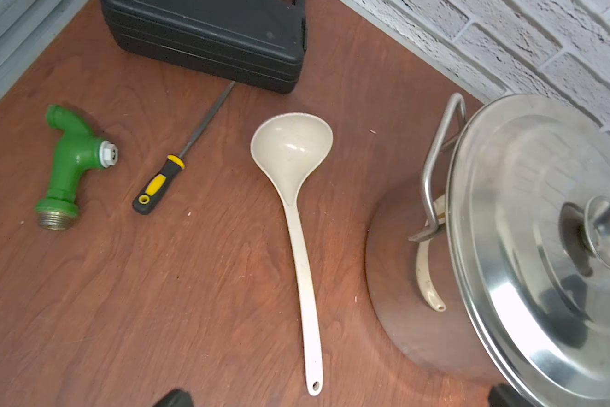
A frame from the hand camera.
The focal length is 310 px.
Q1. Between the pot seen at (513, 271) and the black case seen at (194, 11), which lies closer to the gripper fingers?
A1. The pot.

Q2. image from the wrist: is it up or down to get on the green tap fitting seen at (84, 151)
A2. Up.

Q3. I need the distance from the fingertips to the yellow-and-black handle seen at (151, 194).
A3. 11.0 inches.

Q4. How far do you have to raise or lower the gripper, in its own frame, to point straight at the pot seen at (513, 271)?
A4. 1.5 inches down.

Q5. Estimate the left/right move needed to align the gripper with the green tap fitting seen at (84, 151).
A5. 9.0 inches to the left.

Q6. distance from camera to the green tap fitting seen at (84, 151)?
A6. 10.8 inches.

